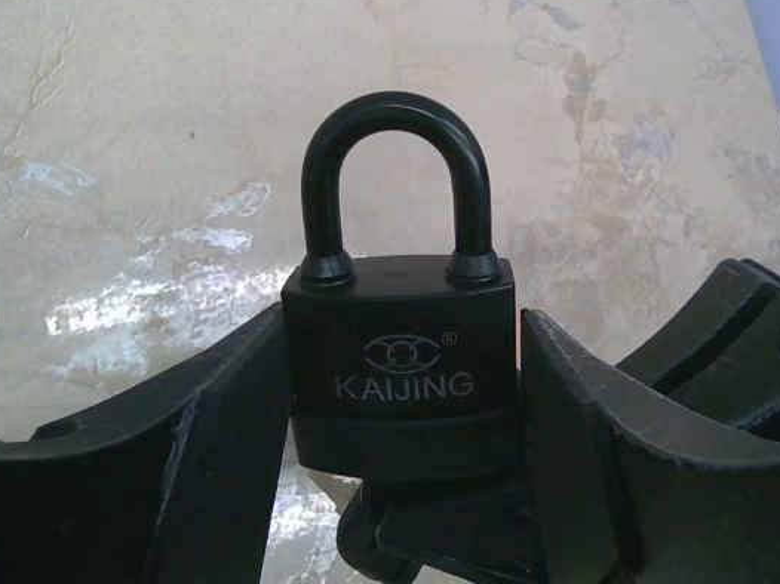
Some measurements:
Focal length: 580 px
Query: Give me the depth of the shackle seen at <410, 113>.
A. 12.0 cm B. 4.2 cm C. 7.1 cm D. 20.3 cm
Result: A
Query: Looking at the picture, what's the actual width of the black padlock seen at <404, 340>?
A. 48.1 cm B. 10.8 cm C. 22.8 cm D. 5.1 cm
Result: D
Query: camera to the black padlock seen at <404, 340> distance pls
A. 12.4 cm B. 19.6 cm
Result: A
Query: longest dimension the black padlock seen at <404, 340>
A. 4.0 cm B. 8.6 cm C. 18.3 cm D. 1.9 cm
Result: B
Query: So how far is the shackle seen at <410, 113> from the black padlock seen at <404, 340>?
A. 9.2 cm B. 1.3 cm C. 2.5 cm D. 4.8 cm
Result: D
